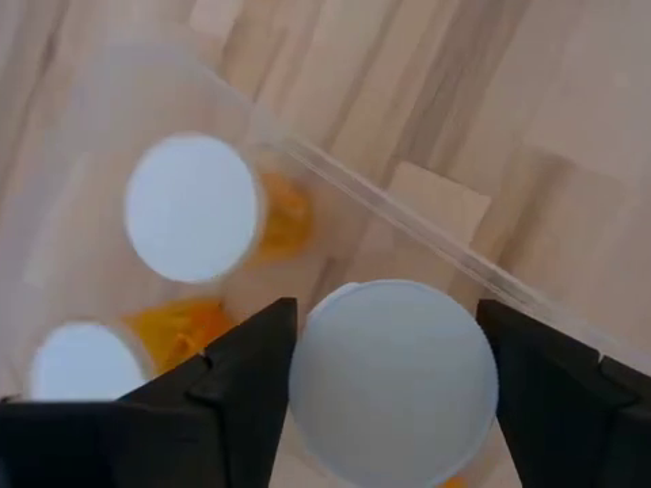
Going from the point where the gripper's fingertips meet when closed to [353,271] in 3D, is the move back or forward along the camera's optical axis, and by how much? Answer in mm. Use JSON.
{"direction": "forward", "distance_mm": 82}

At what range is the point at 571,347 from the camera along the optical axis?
0.075 m

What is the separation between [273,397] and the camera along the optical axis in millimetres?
86

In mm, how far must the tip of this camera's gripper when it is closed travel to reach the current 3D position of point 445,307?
22

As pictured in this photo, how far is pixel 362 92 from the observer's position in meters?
0.187

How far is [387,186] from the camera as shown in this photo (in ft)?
0.611

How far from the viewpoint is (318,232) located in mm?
194

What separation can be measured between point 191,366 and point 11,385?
8.85 inches

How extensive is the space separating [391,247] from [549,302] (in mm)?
68

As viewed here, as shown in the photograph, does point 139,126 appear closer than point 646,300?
No

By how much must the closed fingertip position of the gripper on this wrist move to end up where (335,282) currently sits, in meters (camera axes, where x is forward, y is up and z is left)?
(0.084, 0.003, 0.012)

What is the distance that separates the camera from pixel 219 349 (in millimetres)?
78

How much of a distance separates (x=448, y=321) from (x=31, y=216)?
0.732 ft

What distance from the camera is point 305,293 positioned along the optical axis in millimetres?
196

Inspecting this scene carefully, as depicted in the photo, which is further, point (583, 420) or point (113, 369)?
point (113, 369)

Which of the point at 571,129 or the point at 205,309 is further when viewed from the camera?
the point at 205,309

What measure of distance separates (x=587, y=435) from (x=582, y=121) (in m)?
0.146

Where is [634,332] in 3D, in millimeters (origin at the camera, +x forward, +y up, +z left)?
(166, -35, -122)

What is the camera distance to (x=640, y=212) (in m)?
0.164

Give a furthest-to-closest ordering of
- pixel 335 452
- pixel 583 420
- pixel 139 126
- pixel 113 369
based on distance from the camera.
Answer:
pixel 139 126, pixel 113 369, pixel 335 452, pixel 583 420

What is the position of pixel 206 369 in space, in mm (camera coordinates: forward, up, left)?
(70, -20, 19)

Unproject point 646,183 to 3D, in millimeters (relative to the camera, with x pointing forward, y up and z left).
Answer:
(163, 24, -125)

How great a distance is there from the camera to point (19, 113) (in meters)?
0.227

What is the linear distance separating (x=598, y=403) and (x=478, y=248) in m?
0.124

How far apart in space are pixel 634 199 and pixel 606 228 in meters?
0.015

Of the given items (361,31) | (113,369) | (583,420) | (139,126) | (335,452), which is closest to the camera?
(583,420)

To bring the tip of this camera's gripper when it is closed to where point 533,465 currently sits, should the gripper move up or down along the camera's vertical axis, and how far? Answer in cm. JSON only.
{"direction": "down", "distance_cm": 2.0}
